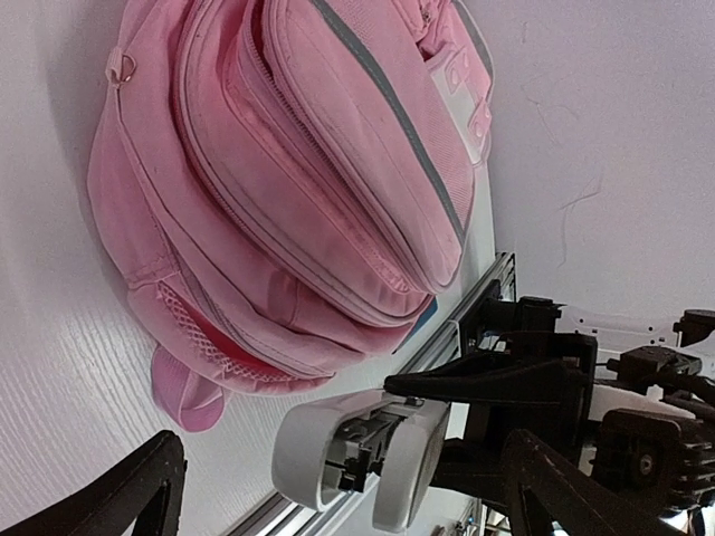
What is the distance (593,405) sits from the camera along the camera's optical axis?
0.16 metres

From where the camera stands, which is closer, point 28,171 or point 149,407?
point 28,171

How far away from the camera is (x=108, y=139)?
5.80 inches

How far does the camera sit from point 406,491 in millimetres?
80

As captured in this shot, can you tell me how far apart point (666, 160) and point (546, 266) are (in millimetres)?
332

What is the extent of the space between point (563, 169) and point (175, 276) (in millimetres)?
705

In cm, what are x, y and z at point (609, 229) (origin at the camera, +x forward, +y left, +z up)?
(61.5, -50.4, 6.1)

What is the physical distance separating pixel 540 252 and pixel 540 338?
23.90 inches

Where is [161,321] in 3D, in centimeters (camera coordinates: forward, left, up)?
(17.2, 9.2, -3.0)

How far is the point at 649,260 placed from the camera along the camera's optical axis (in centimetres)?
57.9

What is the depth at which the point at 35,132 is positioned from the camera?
0.14 metres

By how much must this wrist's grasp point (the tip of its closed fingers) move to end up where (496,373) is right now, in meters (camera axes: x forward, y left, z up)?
(0.062, -0.065, 0.002)

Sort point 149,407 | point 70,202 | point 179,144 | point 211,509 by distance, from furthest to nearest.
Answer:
point 211,509
point 149,407
point 70,202
point 179,144

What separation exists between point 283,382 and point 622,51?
74.4cm

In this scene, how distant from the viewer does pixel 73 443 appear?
16.2cm

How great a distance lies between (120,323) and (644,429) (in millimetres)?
259

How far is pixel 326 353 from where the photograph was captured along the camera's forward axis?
20.2cm

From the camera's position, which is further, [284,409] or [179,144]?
[284,409]

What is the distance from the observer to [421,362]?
0.48 m

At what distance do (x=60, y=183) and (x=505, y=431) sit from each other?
0.27 m

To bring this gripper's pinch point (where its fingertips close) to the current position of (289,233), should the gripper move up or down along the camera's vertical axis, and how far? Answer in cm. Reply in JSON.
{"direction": "up", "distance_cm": 6.4}

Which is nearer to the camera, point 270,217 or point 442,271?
point 270,217

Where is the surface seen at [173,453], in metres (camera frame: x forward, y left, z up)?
(0.085, 0.047, -0.051)

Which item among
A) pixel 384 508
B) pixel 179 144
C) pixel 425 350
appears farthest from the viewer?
pixel 425 350

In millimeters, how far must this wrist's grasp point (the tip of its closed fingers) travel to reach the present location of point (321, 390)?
248

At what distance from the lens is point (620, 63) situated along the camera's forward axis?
0.50 m

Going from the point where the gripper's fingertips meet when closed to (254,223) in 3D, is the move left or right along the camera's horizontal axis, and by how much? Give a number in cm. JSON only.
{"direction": "left", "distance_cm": 4.1}
